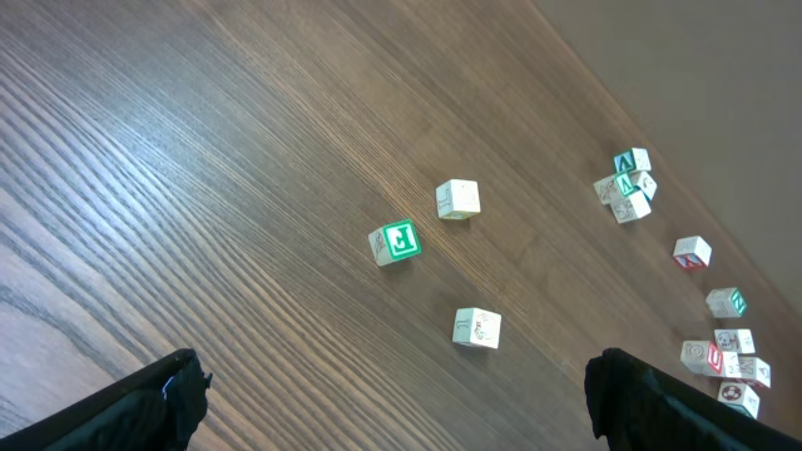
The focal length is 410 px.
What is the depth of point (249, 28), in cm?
35.3
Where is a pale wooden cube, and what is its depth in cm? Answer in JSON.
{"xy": [739, 396], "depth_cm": 50.0}
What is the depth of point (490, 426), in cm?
36.4
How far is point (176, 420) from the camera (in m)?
0.084
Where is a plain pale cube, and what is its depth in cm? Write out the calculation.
Position in the image: (478, 323)
Edge pixels: (455, 325), (498, 330)
Size in the image = √((498 - 455)² + (330 - 325)²) = 43 px
Actual size ≈ 3.8 cm
Distance = focal length · actual size / size in the image = 410 · 3.8 / 43 = 36.2 cm
